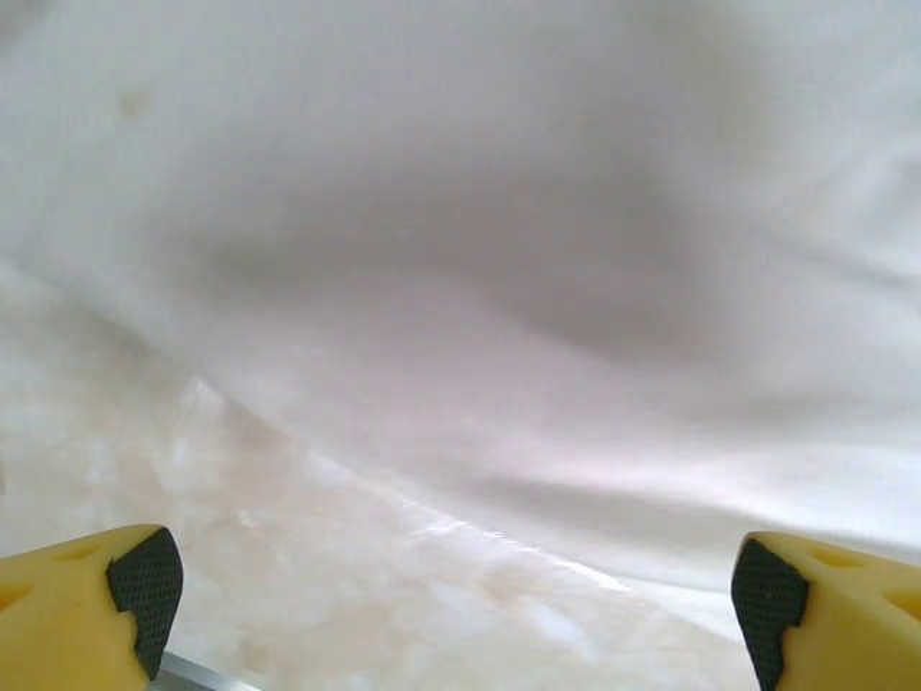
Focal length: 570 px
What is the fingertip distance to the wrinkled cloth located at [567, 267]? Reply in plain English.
I'd put it at 6.9 cm.
